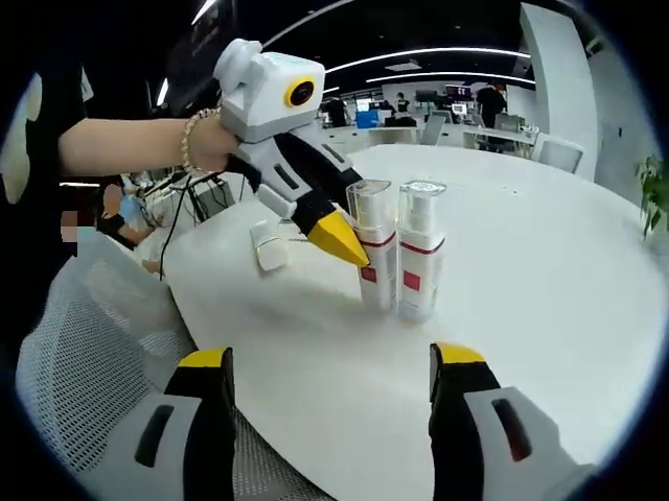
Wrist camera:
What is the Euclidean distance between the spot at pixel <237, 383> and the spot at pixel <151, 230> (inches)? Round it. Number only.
65
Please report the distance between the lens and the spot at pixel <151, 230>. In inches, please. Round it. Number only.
48
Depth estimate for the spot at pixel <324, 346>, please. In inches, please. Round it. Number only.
7
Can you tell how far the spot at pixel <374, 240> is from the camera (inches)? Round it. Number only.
6
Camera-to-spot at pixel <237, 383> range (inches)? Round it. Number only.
6
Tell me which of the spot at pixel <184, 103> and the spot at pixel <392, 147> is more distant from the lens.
spot at pixel <392, 147>
